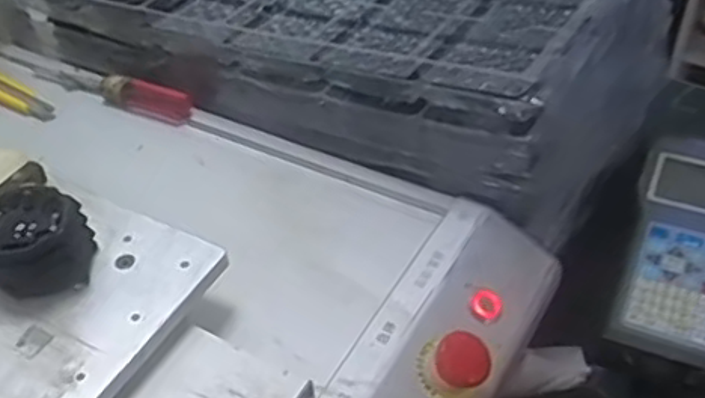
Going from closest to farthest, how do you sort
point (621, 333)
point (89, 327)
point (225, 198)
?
point (89, 327), point (225, 198), point (621, 333)

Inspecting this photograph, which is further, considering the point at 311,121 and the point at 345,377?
the point at 311,121

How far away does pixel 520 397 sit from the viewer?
0.57 metres

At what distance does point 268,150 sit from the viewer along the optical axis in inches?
22.41

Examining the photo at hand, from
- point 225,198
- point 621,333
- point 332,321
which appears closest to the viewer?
point 332,321

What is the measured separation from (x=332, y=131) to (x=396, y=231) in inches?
3.50

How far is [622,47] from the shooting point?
1.902ft

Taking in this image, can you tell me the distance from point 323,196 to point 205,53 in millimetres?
134

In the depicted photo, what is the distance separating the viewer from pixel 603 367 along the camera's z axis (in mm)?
587

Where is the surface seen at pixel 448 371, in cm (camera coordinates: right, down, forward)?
(4.9, 8.9, 43.9)

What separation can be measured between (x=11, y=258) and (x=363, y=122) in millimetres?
228

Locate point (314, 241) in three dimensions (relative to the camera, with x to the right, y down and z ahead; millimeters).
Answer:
(-23, 26, 504)

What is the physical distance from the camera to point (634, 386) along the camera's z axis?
22.58 inches

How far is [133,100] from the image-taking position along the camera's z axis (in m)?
0.60

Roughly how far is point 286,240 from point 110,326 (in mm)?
128

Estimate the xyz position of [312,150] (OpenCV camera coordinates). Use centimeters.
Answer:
(-2.7, -3.3, 56.6)

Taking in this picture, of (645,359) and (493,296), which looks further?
(645,359)

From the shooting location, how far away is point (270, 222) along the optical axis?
20.23 inches

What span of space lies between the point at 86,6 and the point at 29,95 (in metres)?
0.08

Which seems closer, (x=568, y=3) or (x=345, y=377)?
(x=345, y=377)

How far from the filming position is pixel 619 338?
1.922 ft

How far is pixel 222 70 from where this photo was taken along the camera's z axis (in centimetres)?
57.6

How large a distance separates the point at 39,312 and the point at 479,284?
23.8cm
